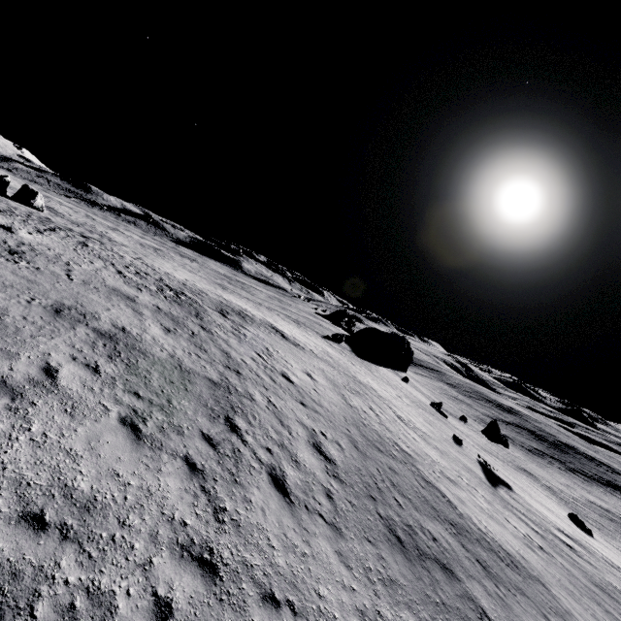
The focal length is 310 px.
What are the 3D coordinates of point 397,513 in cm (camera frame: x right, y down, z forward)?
(298, 697, 1064)

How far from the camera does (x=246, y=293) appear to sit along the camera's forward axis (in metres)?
58.9

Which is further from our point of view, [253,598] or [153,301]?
[153,301]

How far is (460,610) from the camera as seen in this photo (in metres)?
8.28

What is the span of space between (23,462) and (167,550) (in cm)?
286

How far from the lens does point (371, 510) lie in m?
10.0

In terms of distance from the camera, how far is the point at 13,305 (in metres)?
9.25

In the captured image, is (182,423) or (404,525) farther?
(404,525)

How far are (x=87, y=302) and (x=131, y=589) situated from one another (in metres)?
10.9

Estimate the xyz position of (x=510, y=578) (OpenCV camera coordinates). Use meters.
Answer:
(7.06, 9.46, 10.95)

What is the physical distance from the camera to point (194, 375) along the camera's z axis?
1112 centimetres

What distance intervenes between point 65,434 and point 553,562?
20.9 m

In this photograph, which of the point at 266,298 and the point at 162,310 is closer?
the point at 162,310

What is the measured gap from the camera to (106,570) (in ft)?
15.2

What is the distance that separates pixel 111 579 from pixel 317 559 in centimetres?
441

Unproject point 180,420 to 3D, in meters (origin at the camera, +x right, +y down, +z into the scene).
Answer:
(-3.61, 3.07, 8.66)

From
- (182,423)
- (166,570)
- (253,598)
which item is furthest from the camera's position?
(182,423)

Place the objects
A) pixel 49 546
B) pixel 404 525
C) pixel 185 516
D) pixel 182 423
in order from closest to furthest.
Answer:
1. pixel 49 546
2. pixel 185 516
3. pixel 182 423
4. pixel 404 525

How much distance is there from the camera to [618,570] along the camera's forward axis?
22.3 m

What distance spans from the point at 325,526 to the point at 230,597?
3.51m

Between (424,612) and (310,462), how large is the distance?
15.1 ft

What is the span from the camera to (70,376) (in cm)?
773

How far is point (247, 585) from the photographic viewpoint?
567 centimetres
